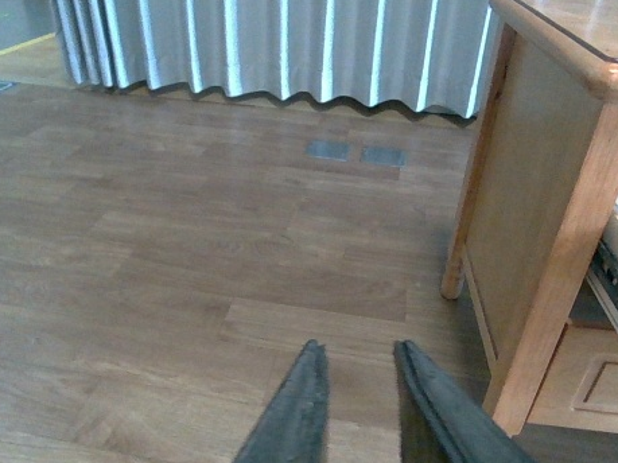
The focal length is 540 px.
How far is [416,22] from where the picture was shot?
176.4cm

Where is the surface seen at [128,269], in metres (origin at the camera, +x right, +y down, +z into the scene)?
(-0.349, 0.075, 1.031)

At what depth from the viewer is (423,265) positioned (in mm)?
1096

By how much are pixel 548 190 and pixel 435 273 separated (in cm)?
57.3

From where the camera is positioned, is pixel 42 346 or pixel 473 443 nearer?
pixel 473 443

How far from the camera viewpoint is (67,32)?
1.90 meters

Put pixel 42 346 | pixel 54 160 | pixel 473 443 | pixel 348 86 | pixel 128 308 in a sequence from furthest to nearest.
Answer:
1. pixel 348 86
2. pixel 54 160
3. pixel 128 308
4. pixel 42 346
5. pixel 473 443

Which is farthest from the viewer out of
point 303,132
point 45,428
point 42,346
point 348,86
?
point 348,86

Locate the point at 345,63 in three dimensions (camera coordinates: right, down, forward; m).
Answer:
(0.124, -0.573, 1.865)

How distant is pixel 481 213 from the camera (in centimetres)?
81.4

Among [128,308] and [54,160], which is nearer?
[128,308]

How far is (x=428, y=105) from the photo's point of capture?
1.93 meters

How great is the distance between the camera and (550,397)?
578 mm

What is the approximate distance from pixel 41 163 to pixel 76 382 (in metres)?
0.85

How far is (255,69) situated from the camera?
6.282ft

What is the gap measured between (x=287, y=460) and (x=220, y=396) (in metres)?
0.75

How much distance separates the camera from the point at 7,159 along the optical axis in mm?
1439

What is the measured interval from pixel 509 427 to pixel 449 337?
0.30 metres

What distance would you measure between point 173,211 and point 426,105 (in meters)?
1.07

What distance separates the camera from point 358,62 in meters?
1.85

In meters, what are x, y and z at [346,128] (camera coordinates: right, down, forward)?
(0.122, -0.332, 1.760)

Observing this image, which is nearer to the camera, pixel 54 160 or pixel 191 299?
pixel 191 299

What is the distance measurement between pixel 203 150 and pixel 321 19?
606mm
